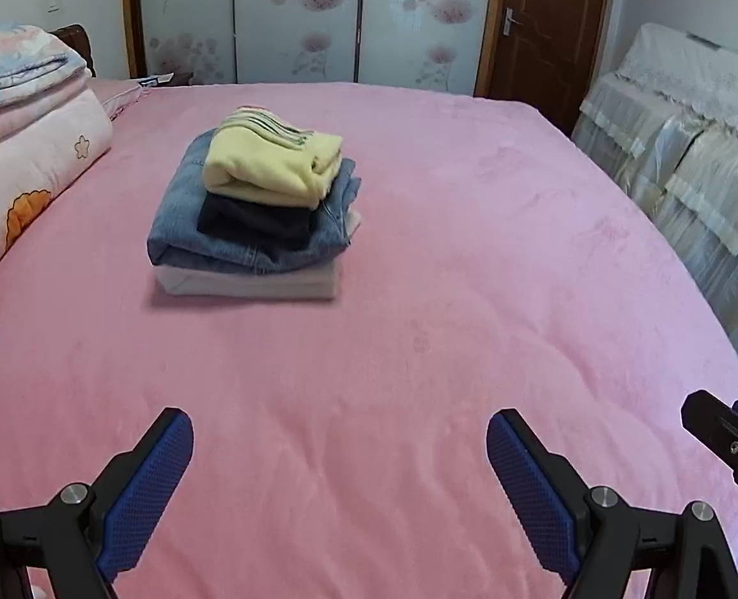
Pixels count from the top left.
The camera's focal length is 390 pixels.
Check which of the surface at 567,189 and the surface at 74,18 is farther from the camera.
The surface at 74,18 is further.

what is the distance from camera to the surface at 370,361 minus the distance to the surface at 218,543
Looks like 0.171 metres.

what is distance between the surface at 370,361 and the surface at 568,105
Somewhere around 3.103 metres.

